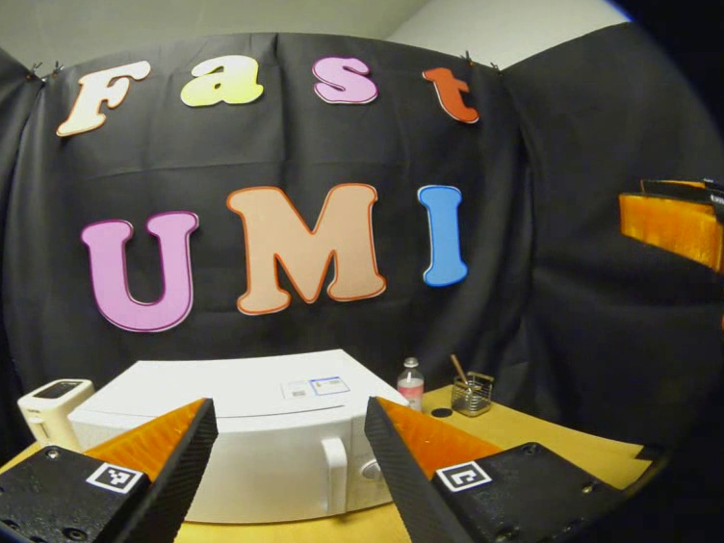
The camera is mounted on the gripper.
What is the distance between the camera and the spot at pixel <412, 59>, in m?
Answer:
0.81
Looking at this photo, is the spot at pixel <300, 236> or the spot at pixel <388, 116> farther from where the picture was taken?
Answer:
spot at pixel <388, 116>
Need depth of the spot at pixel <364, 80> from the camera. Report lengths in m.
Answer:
0.76
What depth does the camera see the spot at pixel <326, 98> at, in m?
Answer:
0.72
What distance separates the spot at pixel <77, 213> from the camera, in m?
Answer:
0.48
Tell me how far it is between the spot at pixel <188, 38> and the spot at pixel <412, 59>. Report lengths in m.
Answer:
0.76
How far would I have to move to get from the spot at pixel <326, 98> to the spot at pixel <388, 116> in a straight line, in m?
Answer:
0.18
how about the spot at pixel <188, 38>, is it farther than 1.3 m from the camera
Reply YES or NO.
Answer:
NO
